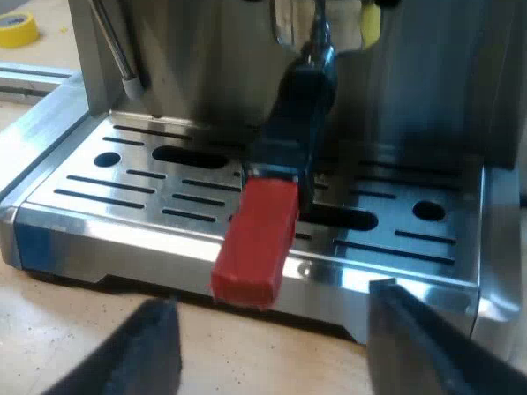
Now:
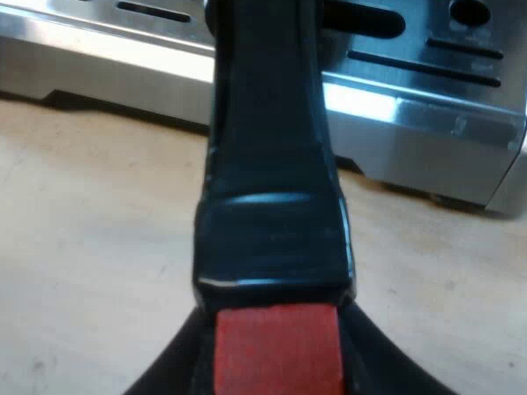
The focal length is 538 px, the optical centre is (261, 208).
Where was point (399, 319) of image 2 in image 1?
out of view
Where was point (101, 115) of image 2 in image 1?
[141, 296]
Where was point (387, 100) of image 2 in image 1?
[365, 275]
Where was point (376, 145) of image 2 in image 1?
[362, 313]
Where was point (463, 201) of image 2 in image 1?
hidden
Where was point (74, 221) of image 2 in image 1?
hidden
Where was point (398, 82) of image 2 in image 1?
[373, 261]
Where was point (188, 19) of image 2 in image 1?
[214, 220]
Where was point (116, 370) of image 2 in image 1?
out of view
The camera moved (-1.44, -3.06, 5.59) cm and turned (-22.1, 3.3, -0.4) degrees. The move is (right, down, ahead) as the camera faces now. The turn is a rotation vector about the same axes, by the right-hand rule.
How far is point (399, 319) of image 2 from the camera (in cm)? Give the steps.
Match in image 1: out of view, so can't triangulate
Depth by eye ≈ 24.8 cm
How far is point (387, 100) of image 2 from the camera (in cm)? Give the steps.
Match in image 1: (365, 275)
Lens distortion: small
With the camera's turn undone = (365, 275) rotated by (22.1, -3.3, 0.4) degrees = (335, 65)
Parallax in x = 335 - 387 = -52 px
Pixels from centre = 335 - 261 = 74 px
Depth = (focal length × move right - pixels from centre × move ahead) / parallax = (538 × (-1.44) - 74 × 5.59) / (-52) = (-774.72 - 413.66) / (-52) = -1188.38 / (-52) = 22.9 cm
